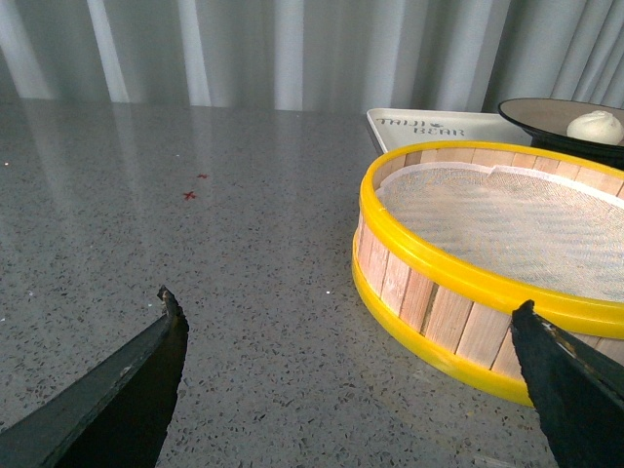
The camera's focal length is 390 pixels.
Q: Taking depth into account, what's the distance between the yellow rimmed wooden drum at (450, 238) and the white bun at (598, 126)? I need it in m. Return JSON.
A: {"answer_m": 0.230}
